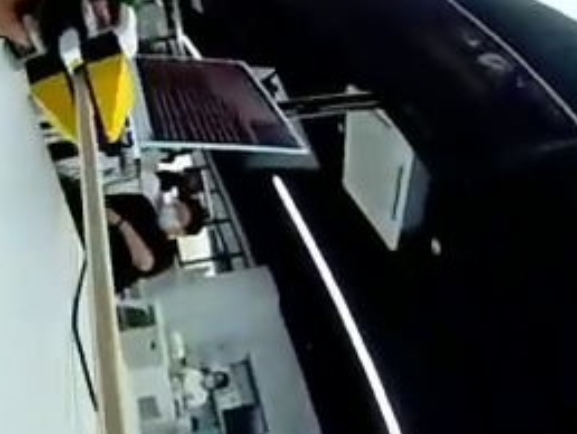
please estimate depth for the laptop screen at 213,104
Approximately 72.7 centimetres

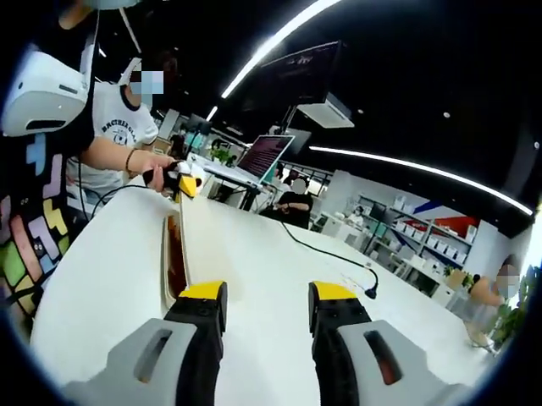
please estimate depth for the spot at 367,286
Approximately 43.8 centimetres

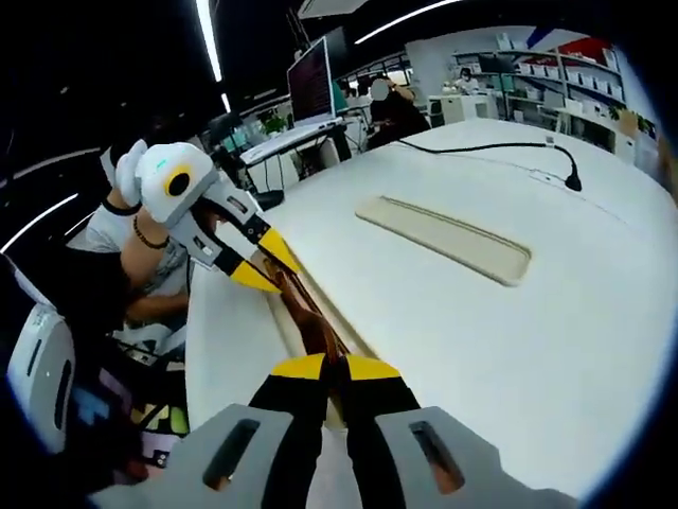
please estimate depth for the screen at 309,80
Approximately 49.3 centimetres

